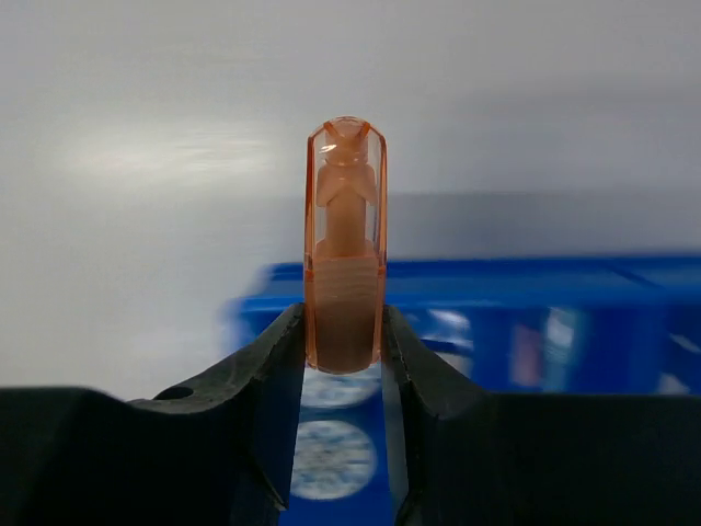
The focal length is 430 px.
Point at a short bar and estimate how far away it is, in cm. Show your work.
Pixel: (345, 235)
Opposite edges: (305, 244), (386, 244)
Apparent size = 386 − 305 = 81 px
Actual size ≈ 2.4 cm
Distance from the camera = focal length × actual size ÷ apparent size = 430 × 2.4 ÷ 81 = 12.7 cm
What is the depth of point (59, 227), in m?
0.308
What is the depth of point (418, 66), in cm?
28.4
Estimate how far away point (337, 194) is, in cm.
11.6
